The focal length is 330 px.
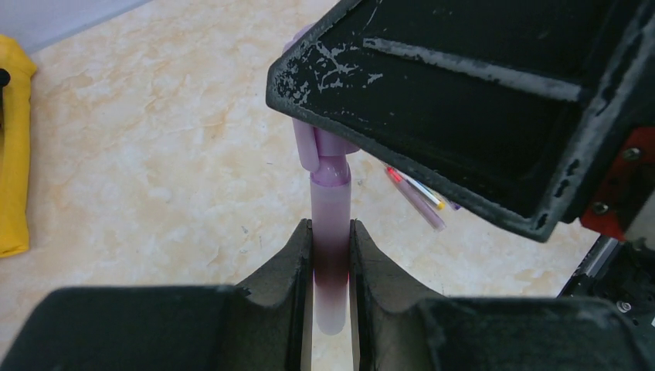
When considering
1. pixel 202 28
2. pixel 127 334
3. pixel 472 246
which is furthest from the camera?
pixel 202 28

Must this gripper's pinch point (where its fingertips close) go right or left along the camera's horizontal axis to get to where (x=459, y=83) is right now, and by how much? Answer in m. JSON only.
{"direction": "right", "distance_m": 0.024}

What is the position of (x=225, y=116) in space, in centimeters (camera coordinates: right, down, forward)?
(-14.4, -9.3, 45.0)

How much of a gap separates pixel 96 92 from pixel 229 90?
174 mm

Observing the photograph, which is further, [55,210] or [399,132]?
[55,210]

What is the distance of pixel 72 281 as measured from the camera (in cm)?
35.0

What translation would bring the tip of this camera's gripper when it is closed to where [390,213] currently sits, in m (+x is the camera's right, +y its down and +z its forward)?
(0.072, 0.016, 0.270)

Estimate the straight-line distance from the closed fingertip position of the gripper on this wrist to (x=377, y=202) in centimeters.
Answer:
28.0

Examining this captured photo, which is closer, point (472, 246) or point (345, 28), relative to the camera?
point (345, 28)

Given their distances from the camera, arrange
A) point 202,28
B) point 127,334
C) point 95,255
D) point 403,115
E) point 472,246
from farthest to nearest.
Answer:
point 202,28 > point 472,246 > point 95,255 > point 403,115 > point 127,334

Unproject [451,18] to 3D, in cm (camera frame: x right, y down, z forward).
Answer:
(2.2, -3.1, 6.2)

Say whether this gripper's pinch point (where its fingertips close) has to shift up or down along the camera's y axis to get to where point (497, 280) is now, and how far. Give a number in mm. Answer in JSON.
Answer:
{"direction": "down", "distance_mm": 95}

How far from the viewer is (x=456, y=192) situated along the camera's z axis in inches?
2.56

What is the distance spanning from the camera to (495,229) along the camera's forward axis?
16.78 inches

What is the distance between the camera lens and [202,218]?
39.2cm

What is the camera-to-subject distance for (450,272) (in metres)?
0.398

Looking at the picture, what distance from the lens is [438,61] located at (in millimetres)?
64

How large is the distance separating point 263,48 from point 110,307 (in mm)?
526

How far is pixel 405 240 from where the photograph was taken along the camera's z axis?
408 millimetres

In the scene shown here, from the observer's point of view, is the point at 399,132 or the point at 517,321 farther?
the point at 399,132

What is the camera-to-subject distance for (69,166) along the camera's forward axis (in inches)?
15.69

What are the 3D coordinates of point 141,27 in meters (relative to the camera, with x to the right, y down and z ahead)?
(-0.287, -0.237, 0.496)

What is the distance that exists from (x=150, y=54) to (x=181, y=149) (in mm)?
169

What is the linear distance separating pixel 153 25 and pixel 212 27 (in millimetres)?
87

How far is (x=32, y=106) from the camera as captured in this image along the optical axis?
1.395 ft

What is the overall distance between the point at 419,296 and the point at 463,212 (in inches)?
15.32

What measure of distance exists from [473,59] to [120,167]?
0.448 meters
